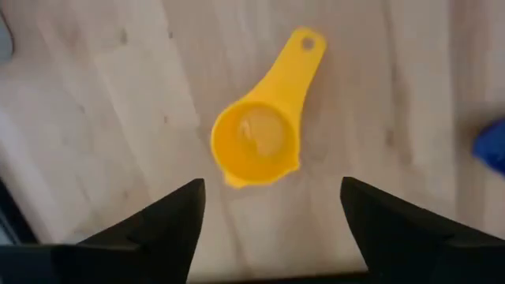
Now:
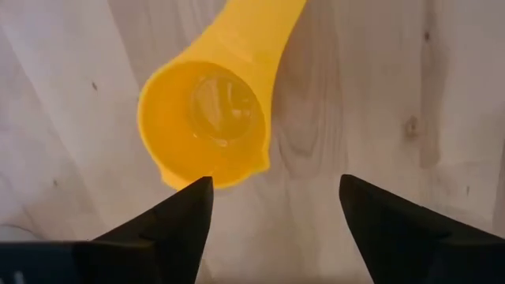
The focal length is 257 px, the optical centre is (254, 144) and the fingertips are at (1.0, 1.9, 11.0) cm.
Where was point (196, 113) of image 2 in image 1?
[245, 135]
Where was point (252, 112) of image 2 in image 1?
[285, 134]
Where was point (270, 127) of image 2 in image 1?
[299, 141]
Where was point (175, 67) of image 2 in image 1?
[238, 107]
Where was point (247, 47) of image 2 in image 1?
[284, 93]
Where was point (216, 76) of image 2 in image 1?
[260, 111]
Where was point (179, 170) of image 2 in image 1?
[238, 174]
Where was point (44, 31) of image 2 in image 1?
[133, 81]
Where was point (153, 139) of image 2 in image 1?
[221, 153]
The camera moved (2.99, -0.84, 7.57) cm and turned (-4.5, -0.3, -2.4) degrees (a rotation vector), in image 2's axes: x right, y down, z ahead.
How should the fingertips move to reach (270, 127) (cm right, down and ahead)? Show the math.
Match in image 1: (299, 141)
Lens distortion: small
Corrected for the turn = (299, 141) rotated by (4.5, 0.3, 2.4) degrees = (301, 123)
Parallax in x = 301 - 270 = 31 px
Pixels from centre = 301 - 254 = 47 px
Depth = (focal length · move right - pixels from centre · move ahead) / parallax = (257 · 2.99 - 47 · 7.57) / 31 = (768.43 - 355.79) / 31 = 412.64 / 31 = 13.3 cm
Right of the camera = (x - centre x) · depth / focal length = (270 - 254) · 13.3 / 257 = 0.8 cm
Down from the camera = (y - centre y) · depth / focal length = (127 - 144) · 13.3 / 257 = -0.9 cm
From the fingertips = (right, down, depth) - fingertips = (0.8, -0.9, 13.3) - (1.0, 1.9, 11.0) = (-0.2, -2.8, 2.3) cm
Between the fingers? no
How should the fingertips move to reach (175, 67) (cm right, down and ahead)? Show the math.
Match in image 1: (238, 107)
Lens distortion: small
Corrected for the turn = (238, 107) rotated by (4.5, 0.3, 2.4) degrees = (241, 86)
Parallax in x = 241 - 175 = 66 px
Pixels from centre = 241 - 254 = -13 px
Depth = (focal length · move right - pixels from centre · move ahead) / parallax = (257 · 2.99 - (-13) · 7.57) / 66 = (768.43 - (-98.41)) / 66 = 866.84 / 66 = 13.1 cm
Right of the camera = (x - centre x) · depth / focal length = (175 - 254) · 13.1 / 257 = -4.0 cm
Down from the camera = (y - centre y) · depth / focal length = (67 - 144) · 13.1 / 257 = -3.9 cm
From the fingertips = (right, down, depth) - fingertips = (-4.0, -3.9, 13.1) - (1.0, 1.9, 11.0) = (-5.0, -5.8, 2.1) cm
Between the fingers? no
